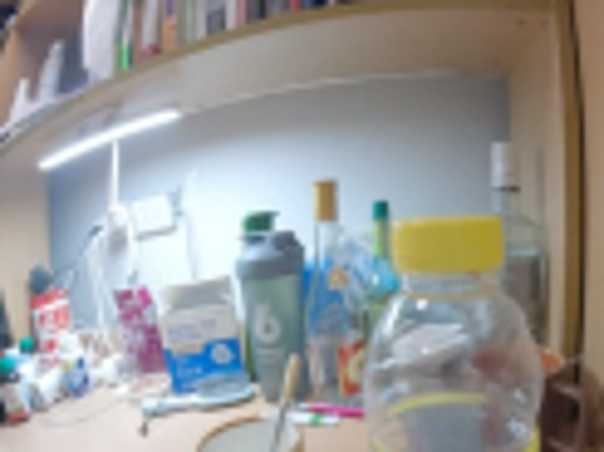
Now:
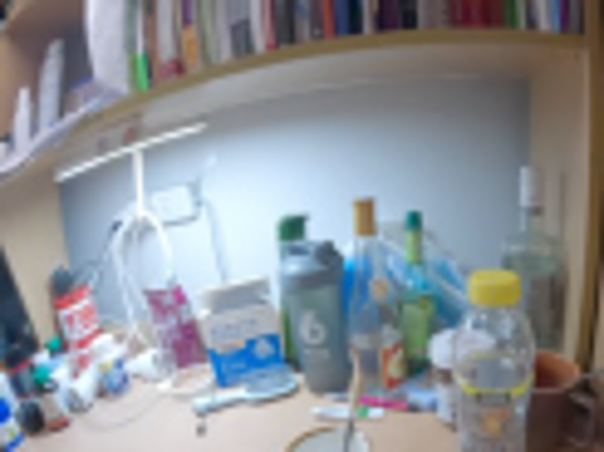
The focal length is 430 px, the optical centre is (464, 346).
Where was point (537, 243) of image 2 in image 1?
[514, 224]
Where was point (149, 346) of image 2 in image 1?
[114, 351]
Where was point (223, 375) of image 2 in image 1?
[179, 380]
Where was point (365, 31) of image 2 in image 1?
[330, 4]
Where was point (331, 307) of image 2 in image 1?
[288, 300]
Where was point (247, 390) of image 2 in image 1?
[201, 396]
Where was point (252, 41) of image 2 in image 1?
[225, 24]
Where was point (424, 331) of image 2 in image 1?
hidden
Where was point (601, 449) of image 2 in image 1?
out of view
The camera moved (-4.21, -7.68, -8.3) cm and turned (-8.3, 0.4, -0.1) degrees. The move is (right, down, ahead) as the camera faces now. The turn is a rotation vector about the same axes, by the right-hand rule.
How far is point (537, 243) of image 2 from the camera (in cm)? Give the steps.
In image 1: (514, 224)
Lens distortion: small
Without the rotation = (514, 224) rotated by (8.3, -0.4, 0.1) degrees = (514, 154)
Parallax in y = 154 − 243 = -89 px
Pixels from centre = 154 − 346 = -192 px
Depth = (focal length × move down − pixels from centre × move ahead) ÷ parallax = (430 × (-7.68) − (-192) × (-8.3)) ÷ (-89) = (-3302.4 − 1593.6) ÷ (-89) = -4896 ÷ (-89) = 55.0 cm
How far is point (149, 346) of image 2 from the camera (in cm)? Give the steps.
In image 1: (114, 351)
Lens distortion: too large to triangulate
Depth ≈ 67.5 cm
